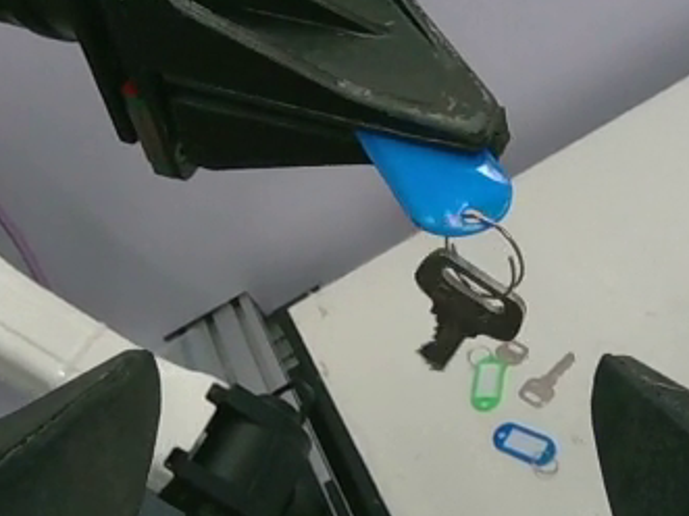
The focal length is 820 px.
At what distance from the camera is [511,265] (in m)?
0.64

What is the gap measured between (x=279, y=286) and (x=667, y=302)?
0.38 metres

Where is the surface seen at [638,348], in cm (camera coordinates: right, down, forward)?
(21.7, 6.7, 59.3)

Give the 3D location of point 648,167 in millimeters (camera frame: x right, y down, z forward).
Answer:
(276, -82, 729)

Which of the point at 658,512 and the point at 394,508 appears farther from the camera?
the point at 394,508

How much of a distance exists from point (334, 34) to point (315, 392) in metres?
0.54

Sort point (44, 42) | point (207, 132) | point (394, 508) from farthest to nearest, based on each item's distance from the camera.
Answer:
point (44, 42)
point (394, 508)
point (207, 132)

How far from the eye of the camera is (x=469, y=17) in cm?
73.8

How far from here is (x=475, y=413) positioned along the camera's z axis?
2.003 feet

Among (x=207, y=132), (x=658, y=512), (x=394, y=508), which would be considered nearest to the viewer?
(x=658, y=512)

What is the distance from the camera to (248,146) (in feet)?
0.64

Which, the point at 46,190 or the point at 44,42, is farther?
the point at 46,190

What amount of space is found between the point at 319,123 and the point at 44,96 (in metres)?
0.53

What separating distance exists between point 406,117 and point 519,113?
2.221ft

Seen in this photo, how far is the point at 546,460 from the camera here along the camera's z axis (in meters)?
0.56

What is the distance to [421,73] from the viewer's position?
174 millimetres

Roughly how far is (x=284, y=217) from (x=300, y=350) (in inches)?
5.18

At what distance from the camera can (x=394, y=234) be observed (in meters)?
0.84

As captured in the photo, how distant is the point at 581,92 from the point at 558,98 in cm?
2.6

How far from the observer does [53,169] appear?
2.243 ft

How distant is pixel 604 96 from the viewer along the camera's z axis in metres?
0.84

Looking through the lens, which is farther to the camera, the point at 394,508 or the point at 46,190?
the point at 46,190

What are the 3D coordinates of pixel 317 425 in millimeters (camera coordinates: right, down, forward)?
(-21, 136, 666)
